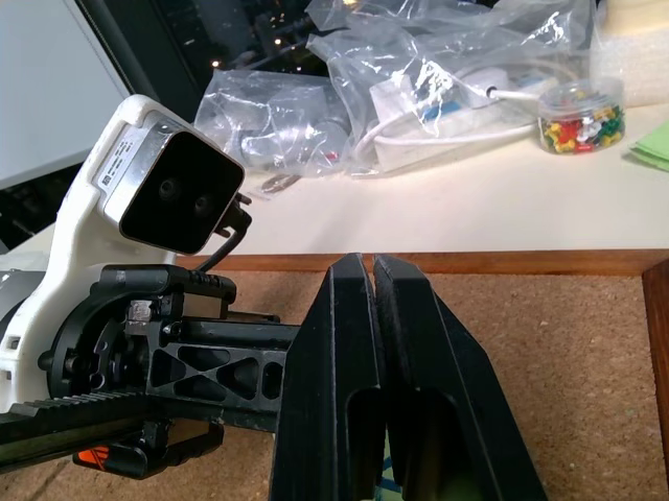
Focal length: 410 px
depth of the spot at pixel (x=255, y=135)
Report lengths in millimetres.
517
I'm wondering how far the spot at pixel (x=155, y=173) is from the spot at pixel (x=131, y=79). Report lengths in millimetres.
1006
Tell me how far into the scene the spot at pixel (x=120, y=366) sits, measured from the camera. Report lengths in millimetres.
124
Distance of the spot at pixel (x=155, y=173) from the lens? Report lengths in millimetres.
133
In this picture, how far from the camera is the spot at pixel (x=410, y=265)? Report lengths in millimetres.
87
